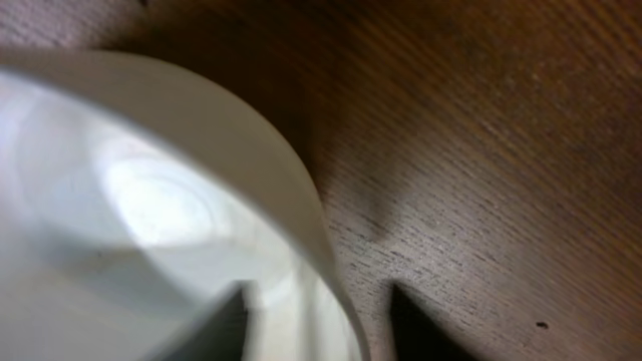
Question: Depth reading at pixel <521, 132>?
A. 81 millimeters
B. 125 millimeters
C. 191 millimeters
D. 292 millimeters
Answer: A.

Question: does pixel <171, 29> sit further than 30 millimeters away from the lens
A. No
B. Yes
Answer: B.

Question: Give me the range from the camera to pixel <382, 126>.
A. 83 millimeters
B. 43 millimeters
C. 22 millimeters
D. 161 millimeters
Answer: A.

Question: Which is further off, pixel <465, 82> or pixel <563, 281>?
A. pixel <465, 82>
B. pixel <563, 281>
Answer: B.

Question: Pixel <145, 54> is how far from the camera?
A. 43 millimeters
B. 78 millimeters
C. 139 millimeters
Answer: B.

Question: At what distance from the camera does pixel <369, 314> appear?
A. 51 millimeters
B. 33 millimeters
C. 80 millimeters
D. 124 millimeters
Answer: D.

